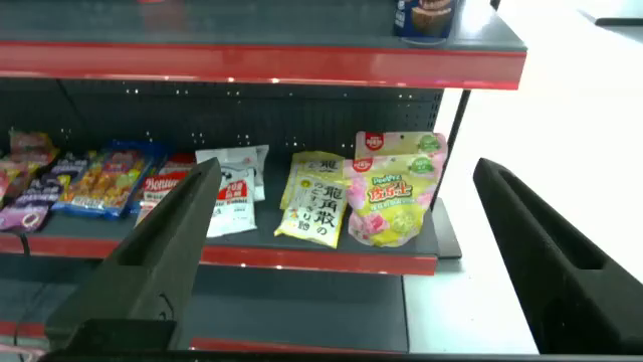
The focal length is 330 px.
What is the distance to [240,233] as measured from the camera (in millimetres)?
683

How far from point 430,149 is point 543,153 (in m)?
1.269

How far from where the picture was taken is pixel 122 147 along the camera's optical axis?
83.5 centimetres

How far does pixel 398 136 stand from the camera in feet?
2.009

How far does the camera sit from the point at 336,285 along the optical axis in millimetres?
1011

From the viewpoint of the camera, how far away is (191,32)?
1.245 ft

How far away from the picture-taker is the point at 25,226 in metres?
0.695

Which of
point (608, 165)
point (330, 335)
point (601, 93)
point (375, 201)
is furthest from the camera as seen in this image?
point (601, 93)

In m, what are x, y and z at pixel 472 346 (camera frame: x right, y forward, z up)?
(0.453, 0.992, -0.498)

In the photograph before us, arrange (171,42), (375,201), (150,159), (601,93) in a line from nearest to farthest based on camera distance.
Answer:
(171,42)
(375,201)
(150,159)
(601,93)

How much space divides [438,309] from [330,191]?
0.612m

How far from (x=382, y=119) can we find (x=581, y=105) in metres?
1.620

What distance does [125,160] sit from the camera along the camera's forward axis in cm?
80.1

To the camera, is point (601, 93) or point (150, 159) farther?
point (601, 93)

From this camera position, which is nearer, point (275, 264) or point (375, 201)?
point (375, 201)

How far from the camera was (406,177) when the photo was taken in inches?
22.73

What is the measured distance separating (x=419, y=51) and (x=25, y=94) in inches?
36.60

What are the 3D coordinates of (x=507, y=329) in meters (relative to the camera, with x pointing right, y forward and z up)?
(0.573, 1.016, -0.457)

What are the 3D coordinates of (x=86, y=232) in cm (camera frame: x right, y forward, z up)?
(-49.9, 69.4, -10.9)

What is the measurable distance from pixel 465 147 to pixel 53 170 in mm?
1564

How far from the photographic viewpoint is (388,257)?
2.179ft

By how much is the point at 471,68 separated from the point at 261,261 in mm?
518

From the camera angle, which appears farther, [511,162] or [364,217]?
[511,162]
